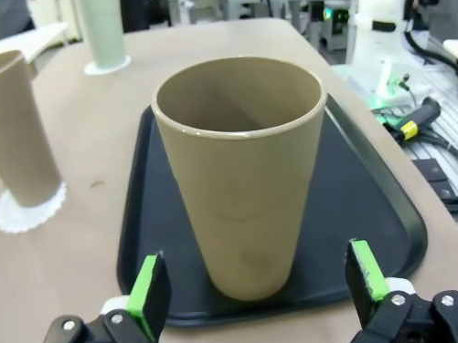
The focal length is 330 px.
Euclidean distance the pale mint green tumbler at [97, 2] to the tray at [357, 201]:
0.513 m.
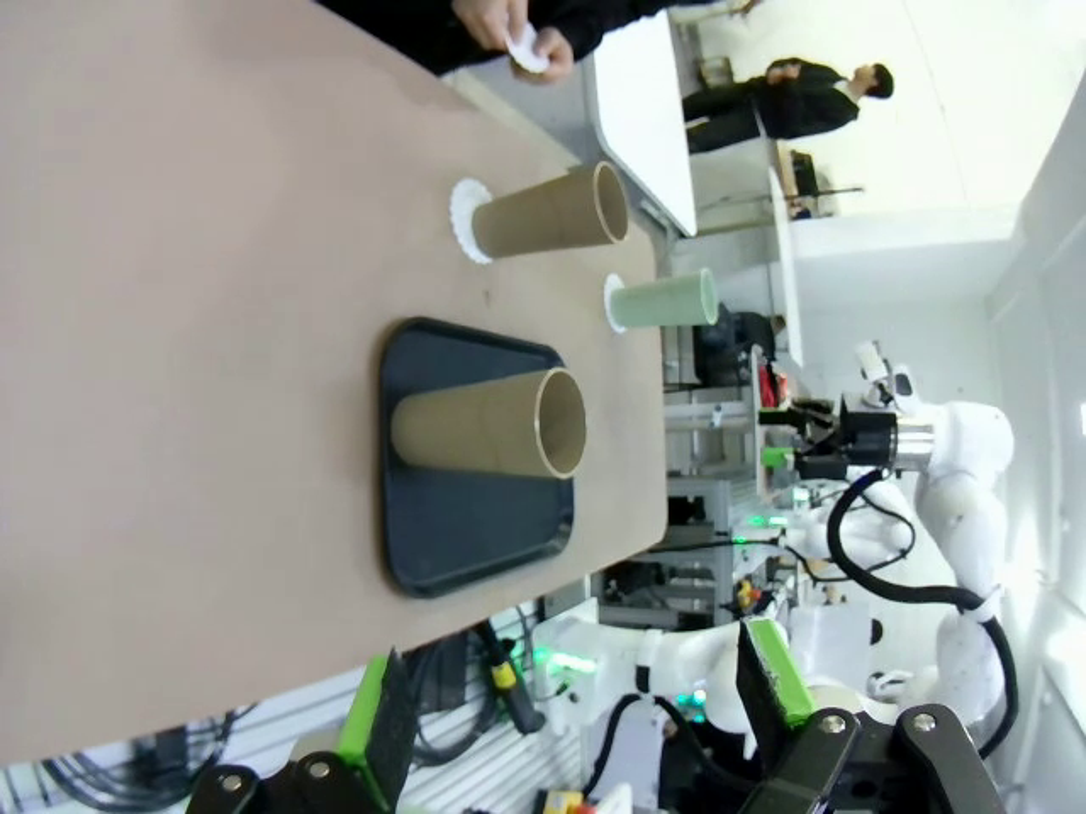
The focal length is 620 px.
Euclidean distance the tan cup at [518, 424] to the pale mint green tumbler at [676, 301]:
0.532 m.
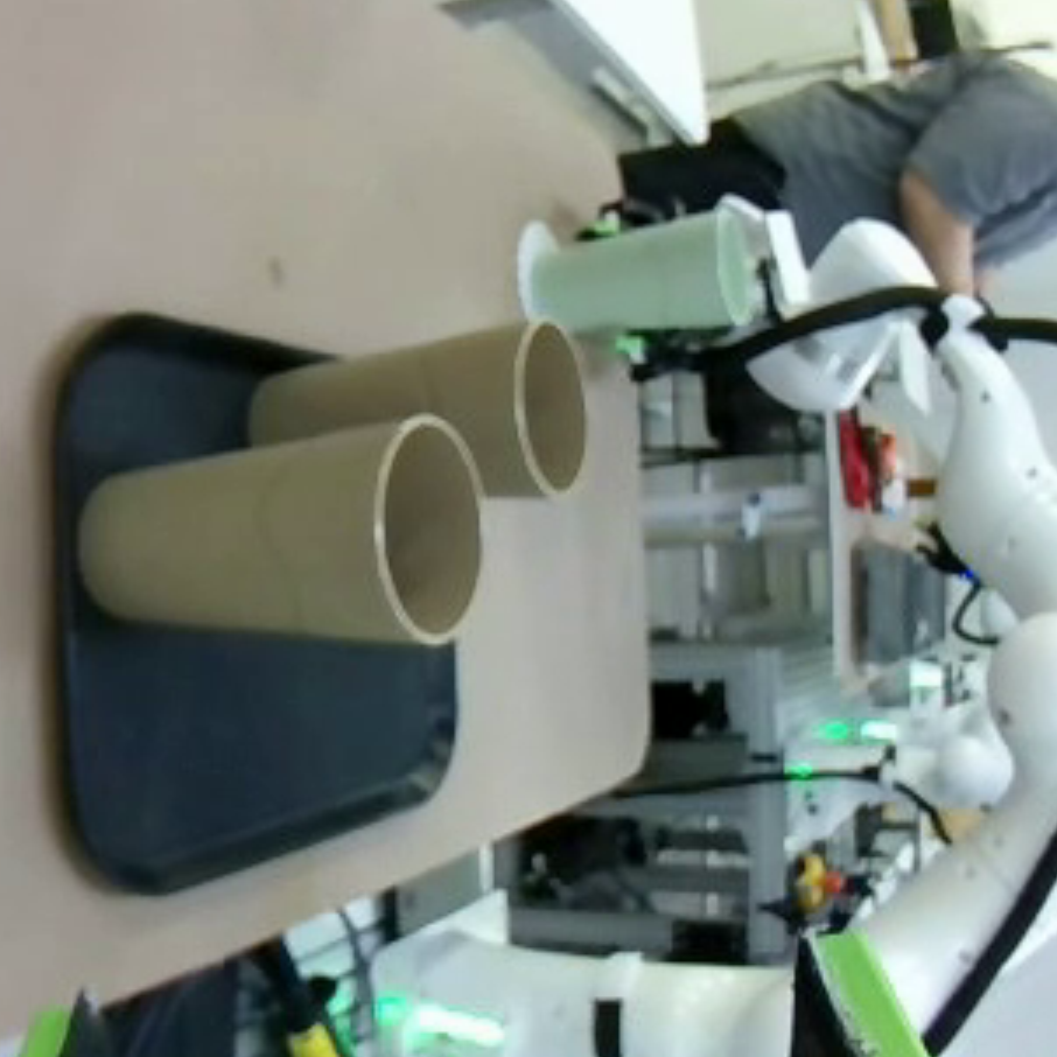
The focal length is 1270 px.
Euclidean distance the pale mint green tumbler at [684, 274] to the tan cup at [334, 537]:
0.554 m.
